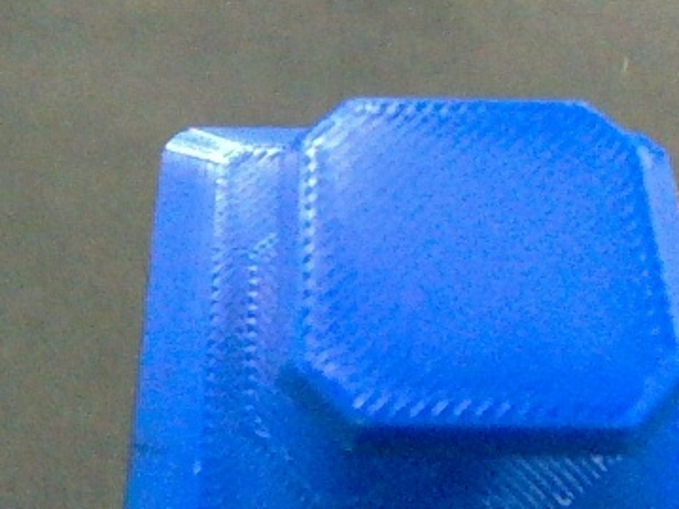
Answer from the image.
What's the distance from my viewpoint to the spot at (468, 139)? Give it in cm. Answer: 6.8 centimeters
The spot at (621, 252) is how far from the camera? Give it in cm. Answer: 6.1 centimeters
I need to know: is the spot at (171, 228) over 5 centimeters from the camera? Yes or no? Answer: yes
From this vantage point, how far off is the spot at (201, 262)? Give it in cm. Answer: 6.4 centimeters
